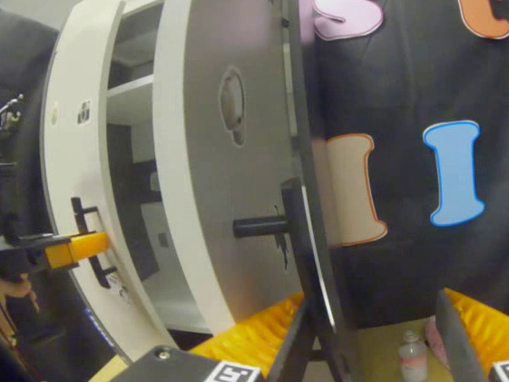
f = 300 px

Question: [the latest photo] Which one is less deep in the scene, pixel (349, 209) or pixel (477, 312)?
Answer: pixel (477, 312)

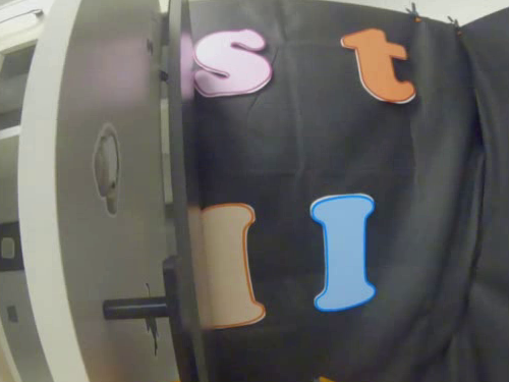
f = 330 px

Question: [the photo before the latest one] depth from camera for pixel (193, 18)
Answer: 10.1cm

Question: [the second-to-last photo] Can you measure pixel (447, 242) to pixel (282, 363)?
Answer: 66.8cm

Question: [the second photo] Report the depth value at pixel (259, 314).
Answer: 62.3cm

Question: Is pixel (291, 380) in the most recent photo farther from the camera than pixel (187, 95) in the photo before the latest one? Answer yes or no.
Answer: yes

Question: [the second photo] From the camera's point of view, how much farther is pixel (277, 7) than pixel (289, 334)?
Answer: 11.8cm

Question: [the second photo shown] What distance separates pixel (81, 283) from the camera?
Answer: 9.6cm

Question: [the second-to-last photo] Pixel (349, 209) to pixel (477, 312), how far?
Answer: 55.1cm

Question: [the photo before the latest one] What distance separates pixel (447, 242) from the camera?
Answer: 57.3cm

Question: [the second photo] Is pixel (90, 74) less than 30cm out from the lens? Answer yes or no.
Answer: yes

